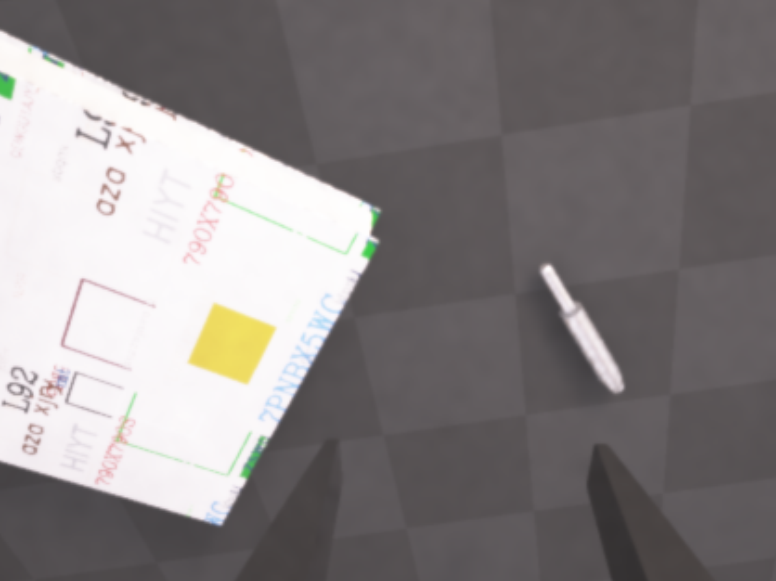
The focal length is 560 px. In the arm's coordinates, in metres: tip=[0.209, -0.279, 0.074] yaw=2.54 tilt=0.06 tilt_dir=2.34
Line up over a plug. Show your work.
Plug: at (583, 333)
Going straight down, the gripper lands at: (452, 365)
Gap right in the picture ≈ 0.039 m
Gap up in the picture ≈ 0.017 m
Picture right, in the arm's axes = (cos(yaw), sin(yaw)) = (cos(2.54), sin(2.54)) = (-0.824, 0.566)
Picture up, in the arm's axes = (-sin(yaw), cos(yaw)) = (-0.566, -0.824)
Move = gap right · picture right + gap up · picture up = 0.039 · (-0.824, 0.566) + 0.017 · (-0.566, -0.824) = (-0.042, 0.008) m
New position = tip + move = (0.209, -0.279) + (-0.042, 0.008) = (0.167, -0.271) m
Length of the move = √((-0.042)² + 0.008²) = 0.043 m
Lined up before the move (within 0.02 m)? 0.043 ≥ 0.02, so no
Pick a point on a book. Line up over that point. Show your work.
Book: at (127, 281)
Going straight down, the gripper lands at: (452, 365)
Gap right in the picture ≈ -0.086 m
Gap up in the picture ≈ 0.045 m
Picture right, in the arm's axes = (cos(yaw), sin(yaw)) = (cos(2.54), sin(2.54)) = (-0.824, 0.566)
Picture up, in the arm's axes = (-sin(yaw), cos(yaw)) = (-0.566, -0.824)
Move = gap right · picture right + gap up · picture up = -0.086 · (-0.824, 0.566) + 0.045 · (-0.566, -0.824) = (0.045, -0.086) m
New position = tip + move = (0.209, -0.279) + (0.045, -0.086) = (0.254, -0.365) m
Length of the move = √(0.045² + (-0.086)²) = 0.097 m
Lined up before the move (within 0.02 m)? 0.097 ≥ 0.02, so no
